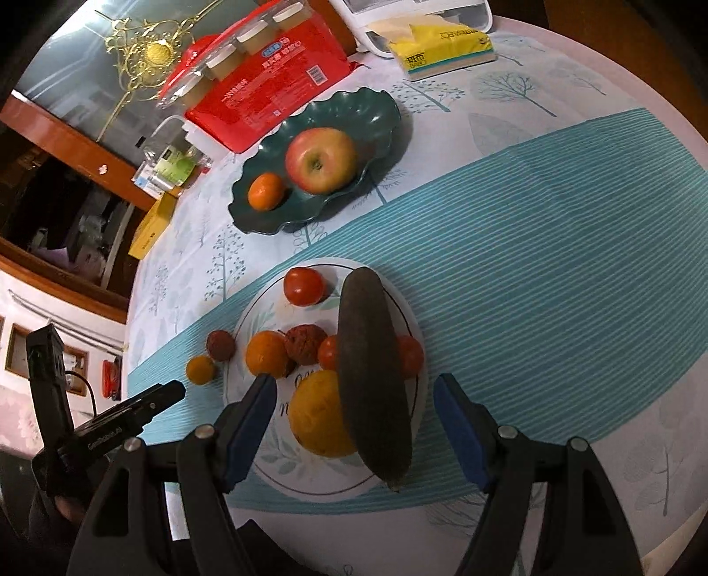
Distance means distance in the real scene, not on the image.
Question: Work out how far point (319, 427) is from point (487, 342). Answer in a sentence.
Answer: Measured in 3D, the distance from point (319, 427) to point (487, 342) is 4.4 inches.

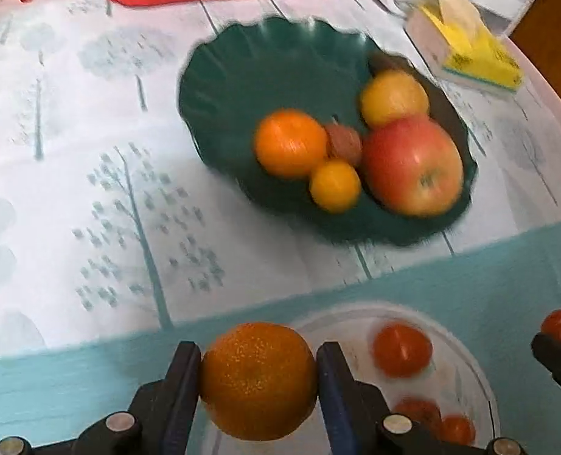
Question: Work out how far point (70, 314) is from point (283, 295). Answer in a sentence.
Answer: Measured in 3D, the distance from point (70, 314) to point (283, 295) is 4.8 inches.

